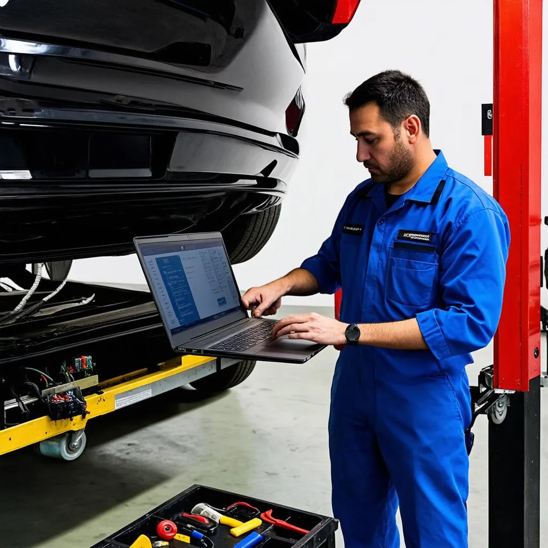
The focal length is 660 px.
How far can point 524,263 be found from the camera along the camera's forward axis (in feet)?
5.31

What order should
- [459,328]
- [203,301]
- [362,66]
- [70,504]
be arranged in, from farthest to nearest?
[362,66]
[70,504]
[203,301]
[459,328]

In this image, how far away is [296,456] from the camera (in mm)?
2510

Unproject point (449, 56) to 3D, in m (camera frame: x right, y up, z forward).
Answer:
(1.34, 1.66, 5.05)

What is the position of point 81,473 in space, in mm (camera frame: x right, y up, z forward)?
(-685, -709, 2354)

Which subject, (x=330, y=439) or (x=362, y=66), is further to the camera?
(x=362, y=66)

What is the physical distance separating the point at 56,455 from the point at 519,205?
4.69 feet

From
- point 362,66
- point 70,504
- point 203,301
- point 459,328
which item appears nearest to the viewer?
point 459,328

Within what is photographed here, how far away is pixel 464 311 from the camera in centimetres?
138

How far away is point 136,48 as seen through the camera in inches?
48.2

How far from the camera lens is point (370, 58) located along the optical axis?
17.6 ft

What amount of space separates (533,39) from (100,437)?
2.13 meters

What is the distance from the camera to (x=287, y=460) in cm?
247

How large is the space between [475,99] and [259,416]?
3236 mm

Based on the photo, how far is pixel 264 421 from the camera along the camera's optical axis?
288cm

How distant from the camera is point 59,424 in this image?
68.6 inches

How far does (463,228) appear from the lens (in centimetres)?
142

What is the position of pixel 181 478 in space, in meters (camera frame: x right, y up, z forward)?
(-0.32, -0.72, 2.31)

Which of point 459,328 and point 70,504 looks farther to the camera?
point 70,504

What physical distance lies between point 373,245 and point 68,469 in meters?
1.50

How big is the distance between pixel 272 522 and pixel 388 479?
1.17ft

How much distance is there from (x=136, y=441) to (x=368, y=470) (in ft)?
4.33
